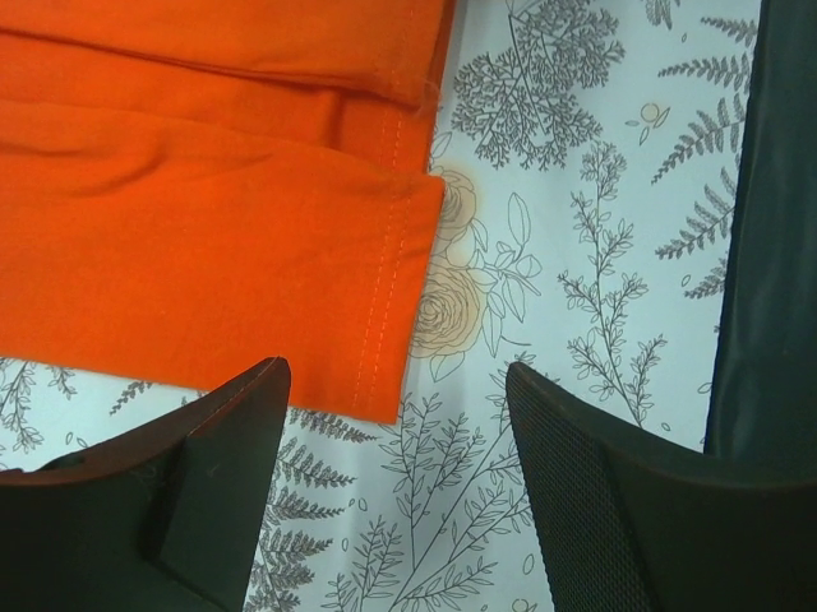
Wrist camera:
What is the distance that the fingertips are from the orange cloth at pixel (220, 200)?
99 mm
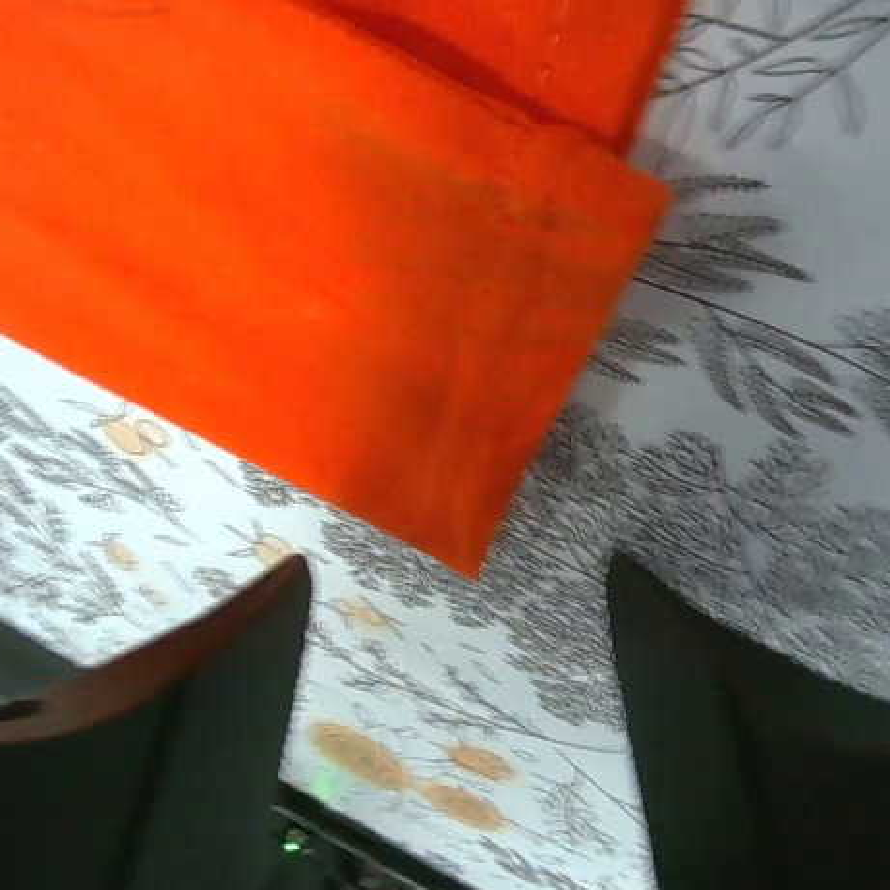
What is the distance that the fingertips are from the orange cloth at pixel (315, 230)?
68 mm
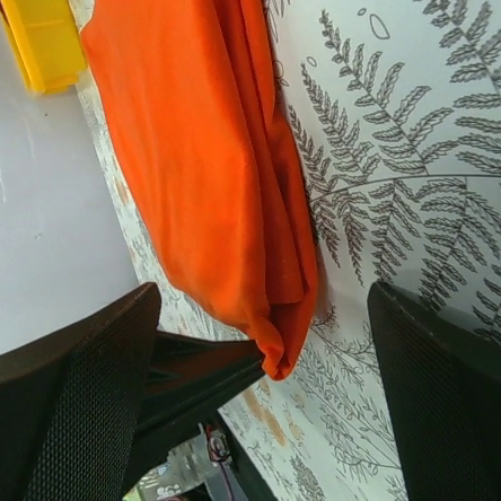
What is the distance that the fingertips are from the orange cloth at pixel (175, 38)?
97 mm
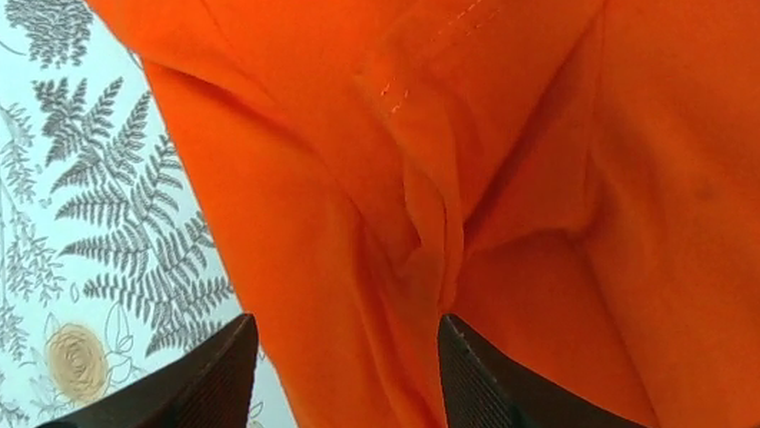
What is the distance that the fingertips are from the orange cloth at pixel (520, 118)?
88 mm
